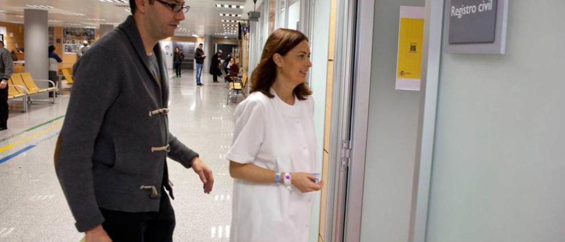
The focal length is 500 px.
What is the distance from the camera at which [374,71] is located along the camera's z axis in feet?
9.02

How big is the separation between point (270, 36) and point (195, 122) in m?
8.72

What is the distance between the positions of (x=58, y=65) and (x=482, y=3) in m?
31.6

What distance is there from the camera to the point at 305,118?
2170 mm

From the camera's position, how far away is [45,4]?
55.2ft

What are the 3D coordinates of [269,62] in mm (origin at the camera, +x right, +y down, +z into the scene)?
(-58, -261, 2193)

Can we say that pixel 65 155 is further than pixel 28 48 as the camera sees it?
No

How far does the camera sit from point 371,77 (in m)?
2.75

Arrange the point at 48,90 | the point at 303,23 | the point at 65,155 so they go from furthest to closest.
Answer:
1. the point at 48,90
2. the point at 303,23
3. the point at 65,155

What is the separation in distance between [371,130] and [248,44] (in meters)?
19.9

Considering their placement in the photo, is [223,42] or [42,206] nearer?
[42,206]

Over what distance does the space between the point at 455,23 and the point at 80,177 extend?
3.70 ft

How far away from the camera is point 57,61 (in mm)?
16562

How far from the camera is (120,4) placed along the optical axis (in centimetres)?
1645

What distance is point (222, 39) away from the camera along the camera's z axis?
2089 inches

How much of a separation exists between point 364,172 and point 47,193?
3.93m

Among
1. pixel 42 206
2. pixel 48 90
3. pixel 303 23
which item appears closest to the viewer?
pixel 303 23

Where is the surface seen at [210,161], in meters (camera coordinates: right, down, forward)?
(-1.03, 0.59, 7.10)

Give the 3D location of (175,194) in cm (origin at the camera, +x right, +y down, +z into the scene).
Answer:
(-118, 81, 547)

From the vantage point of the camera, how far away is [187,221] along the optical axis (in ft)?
15.2

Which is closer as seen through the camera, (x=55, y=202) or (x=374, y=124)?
(x=374, y=124)

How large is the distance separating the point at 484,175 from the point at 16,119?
11.5 metres

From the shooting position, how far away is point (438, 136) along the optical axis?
129 cm
